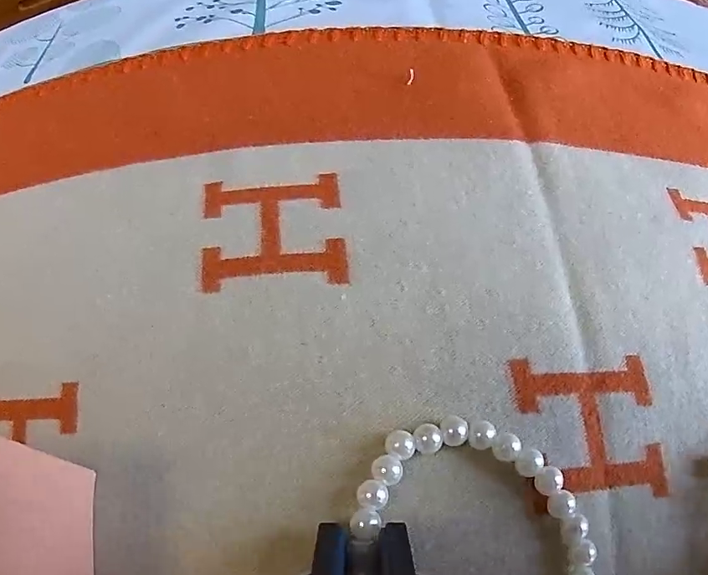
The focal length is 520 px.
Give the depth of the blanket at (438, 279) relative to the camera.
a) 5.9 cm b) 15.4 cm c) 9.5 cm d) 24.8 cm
b) 15.4 cm

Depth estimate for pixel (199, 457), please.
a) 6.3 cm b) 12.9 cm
b) 12.9 cm

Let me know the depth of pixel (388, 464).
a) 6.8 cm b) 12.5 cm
b) 12.5 cm

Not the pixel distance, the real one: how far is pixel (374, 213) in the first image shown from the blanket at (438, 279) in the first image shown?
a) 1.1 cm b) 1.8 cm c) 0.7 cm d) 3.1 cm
d) 3.1 cm

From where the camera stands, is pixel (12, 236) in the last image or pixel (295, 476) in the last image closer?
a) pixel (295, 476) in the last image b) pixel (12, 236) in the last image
a) pixel (295, 476) in the last image

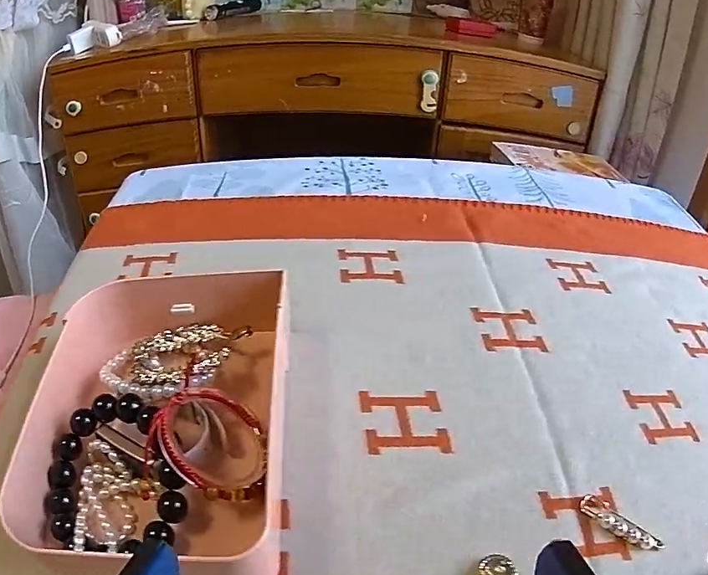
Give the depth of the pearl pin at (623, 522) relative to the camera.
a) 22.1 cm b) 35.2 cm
a) 22.1 cm

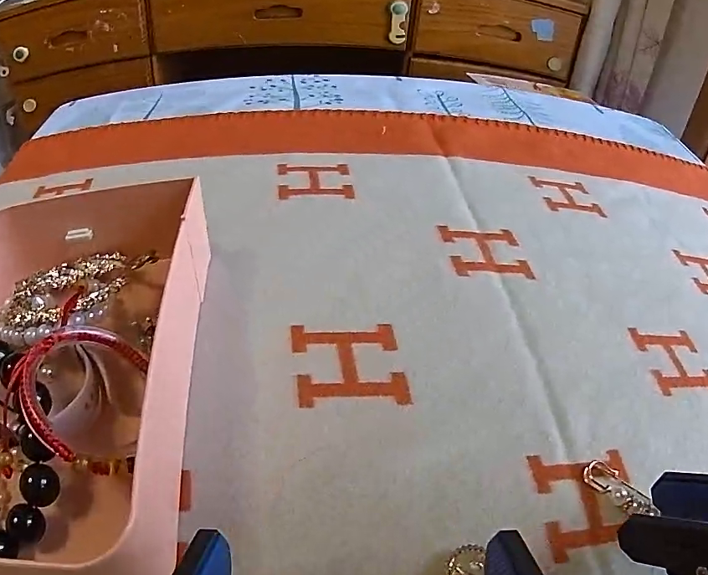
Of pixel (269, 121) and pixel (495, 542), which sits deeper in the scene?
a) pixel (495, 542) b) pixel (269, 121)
b) pixel (269, 121)

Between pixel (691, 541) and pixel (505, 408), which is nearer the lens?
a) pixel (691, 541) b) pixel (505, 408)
a) pixel (691, 541)

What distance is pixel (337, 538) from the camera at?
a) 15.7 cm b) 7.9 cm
a) 15.7 cm

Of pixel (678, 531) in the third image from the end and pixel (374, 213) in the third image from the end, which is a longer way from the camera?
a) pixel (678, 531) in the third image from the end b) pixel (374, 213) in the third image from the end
b) pixel (374, 213) in the third image from the end

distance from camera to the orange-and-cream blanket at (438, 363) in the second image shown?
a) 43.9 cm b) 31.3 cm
b) 31.3 cm

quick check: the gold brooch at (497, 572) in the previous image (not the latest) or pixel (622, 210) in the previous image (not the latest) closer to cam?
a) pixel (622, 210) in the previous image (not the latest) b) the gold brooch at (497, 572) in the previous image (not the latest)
b) the gold brooch at (497, 572) in the previous image (not the latest)

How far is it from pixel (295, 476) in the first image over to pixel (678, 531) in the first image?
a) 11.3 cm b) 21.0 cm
a) 11.3 cm

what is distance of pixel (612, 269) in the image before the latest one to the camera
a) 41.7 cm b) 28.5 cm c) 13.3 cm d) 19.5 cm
a) 41.7 cm

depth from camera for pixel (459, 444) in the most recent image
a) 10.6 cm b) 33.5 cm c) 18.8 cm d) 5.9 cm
c) 18.8 cm

